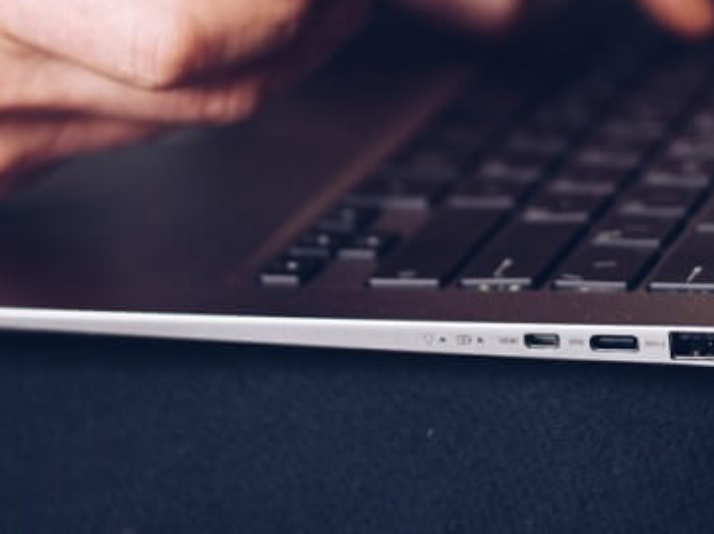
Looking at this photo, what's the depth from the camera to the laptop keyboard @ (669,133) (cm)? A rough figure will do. 68 cm
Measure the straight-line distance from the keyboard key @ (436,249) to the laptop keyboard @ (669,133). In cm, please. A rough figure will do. 11 cm
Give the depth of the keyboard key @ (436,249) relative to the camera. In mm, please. 589 mm
